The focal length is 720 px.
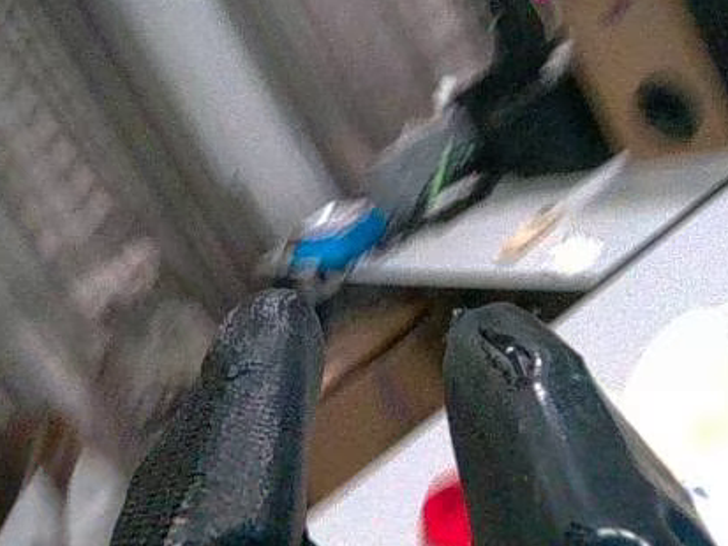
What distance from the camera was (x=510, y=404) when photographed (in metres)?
0.077

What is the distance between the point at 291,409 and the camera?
70mm

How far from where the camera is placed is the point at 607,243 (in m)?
1.028

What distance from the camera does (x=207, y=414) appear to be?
6.8cm

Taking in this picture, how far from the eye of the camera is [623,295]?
0.892m

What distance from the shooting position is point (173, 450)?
0.066m

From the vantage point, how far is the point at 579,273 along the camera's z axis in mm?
996

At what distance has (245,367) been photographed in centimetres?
7.3
